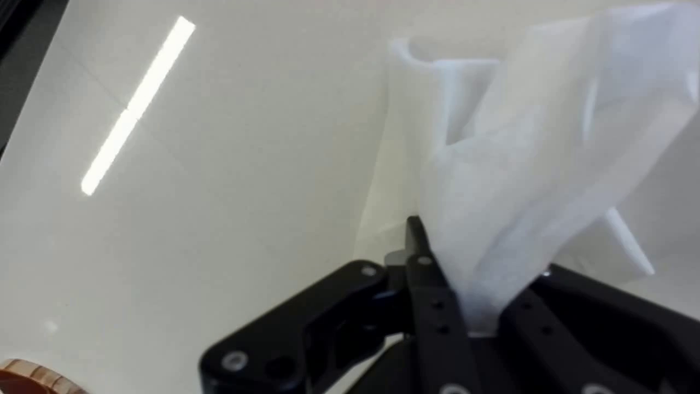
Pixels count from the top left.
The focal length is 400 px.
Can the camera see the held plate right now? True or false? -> False.
Is point (156, 90) farther from the camera than point (150, 238)? True or false? -> False.
How far off is point (441, 19) from whoever took this picture? Give it in mm. -> 148
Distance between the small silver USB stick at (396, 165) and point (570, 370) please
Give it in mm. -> No small silver USB stick in view.
